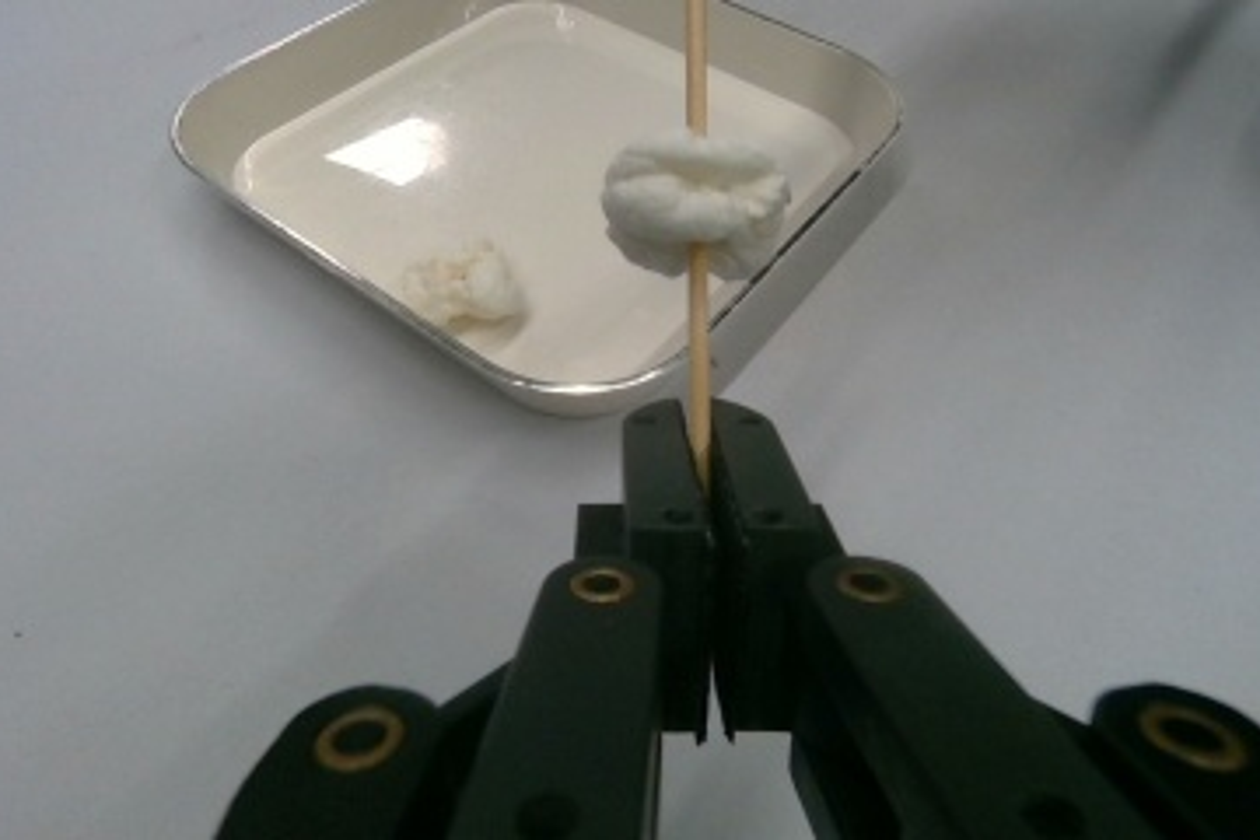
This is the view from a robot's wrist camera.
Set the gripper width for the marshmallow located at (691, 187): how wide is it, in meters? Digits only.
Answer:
0.023
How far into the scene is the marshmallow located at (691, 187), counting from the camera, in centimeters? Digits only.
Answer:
9.8
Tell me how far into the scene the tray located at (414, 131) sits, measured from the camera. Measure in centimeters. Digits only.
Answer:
21.6
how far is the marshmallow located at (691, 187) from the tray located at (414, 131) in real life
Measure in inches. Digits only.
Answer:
5.7
